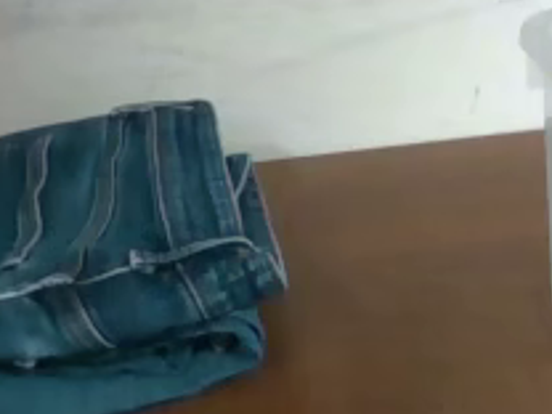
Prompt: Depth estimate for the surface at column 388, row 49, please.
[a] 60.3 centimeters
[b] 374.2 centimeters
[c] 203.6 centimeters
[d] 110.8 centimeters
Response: [a]

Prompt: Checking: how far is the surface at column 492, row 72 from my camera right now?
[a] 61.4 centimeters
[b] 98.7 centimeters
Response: [a]

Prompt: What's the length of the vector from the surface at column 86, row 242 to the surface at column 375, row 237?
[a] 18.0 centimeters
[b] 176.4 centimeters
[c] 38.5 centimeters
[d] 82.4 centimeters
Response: [a]

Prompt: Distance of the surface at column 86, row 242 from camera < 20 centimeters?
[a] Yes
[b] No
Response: [b]

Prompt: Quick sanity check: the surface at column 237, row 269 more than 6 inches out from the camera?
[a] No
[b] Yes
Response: [b]

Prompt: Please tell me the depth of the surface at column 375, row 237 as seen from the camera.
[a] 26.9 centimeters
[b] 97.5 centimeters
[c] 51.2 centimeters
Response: [c]

